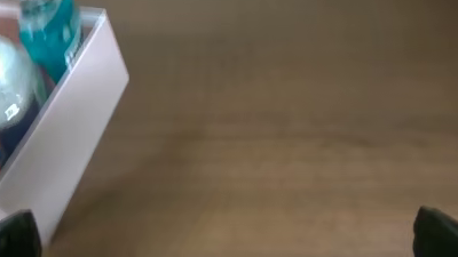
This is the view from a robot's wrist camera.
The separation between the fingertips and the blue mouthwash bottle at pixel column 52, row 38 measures 0.250 meters.
